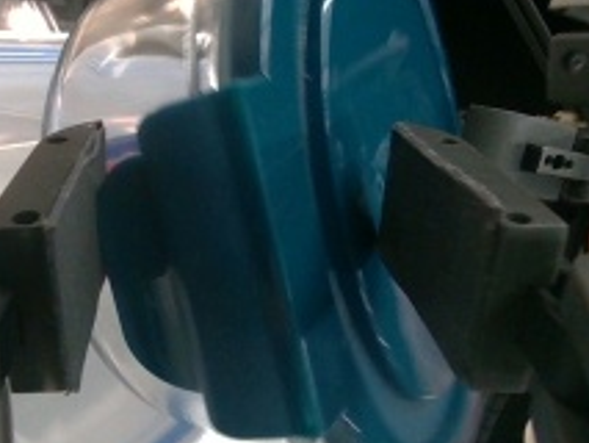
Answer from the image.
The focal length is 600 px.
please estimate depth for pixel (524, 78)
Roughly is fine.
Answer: about 1112 mm
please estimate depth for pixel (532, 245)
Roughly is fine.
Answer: about 81 mm
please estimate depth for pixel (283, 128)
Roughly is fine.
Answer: about 93 mm
